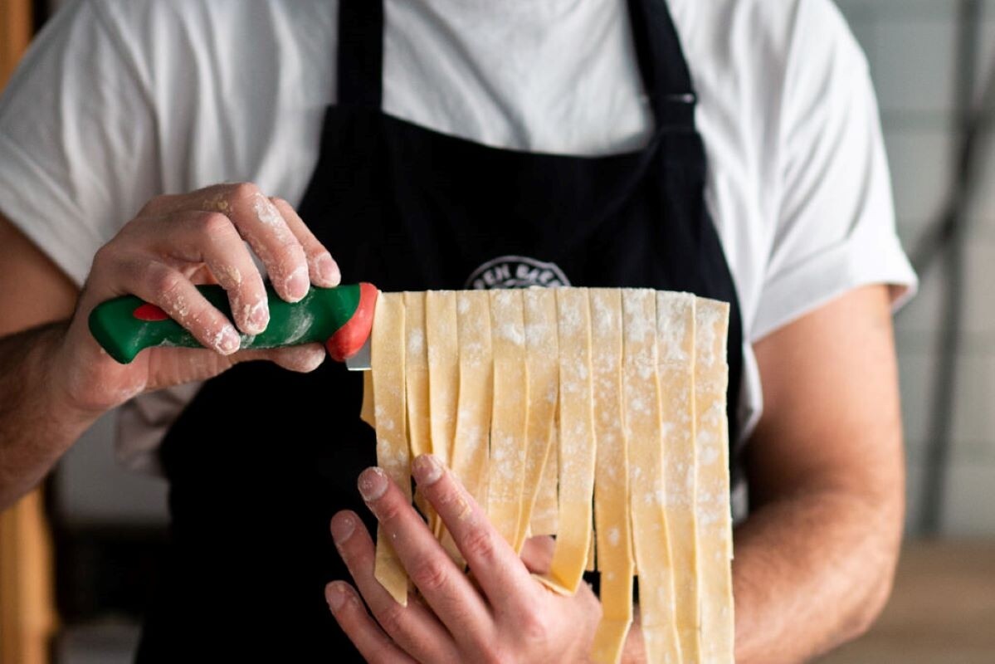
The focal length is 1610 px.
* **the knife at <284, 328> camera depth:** 75 cm
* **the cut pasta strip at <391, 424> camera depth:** 78 cm
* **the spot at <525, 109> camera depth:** 96 cm
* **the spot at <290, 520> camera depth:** 92 cm
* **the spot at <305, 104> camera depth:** 94 cm
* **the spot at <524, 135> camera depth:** 96 cm
